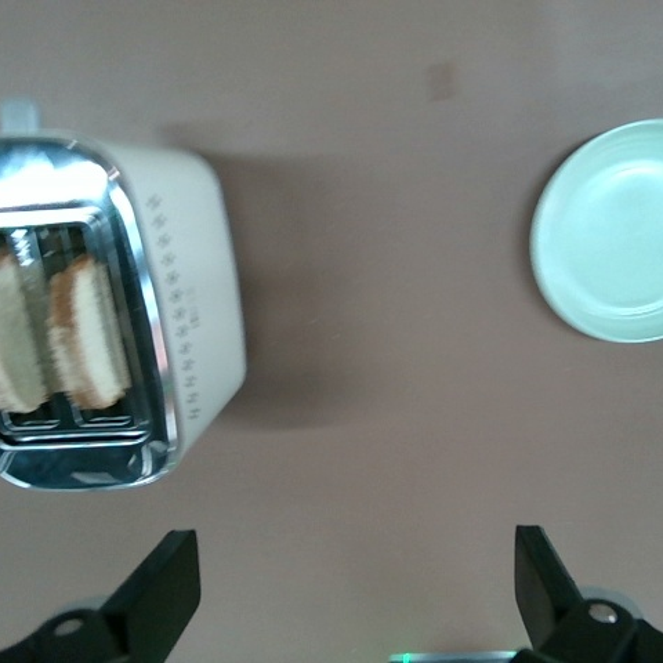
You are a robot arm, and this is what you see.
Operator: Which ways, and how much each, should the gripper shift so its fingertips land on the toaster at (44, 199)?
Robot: The fingertips need to go 20.7 cm to the left, 13.3 cm up and 17.7 cm forward.
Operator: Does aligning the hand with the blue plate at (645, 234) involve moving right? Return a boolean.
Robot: true
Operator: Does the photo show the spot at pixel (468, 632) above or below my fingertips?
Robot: In the photo, the spot at pixel (468, 632) is below the fingertips.
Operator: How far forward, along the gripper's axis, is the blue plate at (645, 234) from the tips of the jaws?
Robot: The blue plate at (645, 234) is 34.7 cm ahead.
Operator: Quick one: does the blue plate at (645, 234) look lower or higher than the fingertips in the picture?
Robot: In the picture, the blue plate at (645, 234) appears higher than the fingertips.
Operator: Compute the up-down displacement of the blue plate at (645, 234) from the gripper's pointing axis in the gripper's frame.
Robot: The blue plate at (645, 234) is 12.9 cm up.
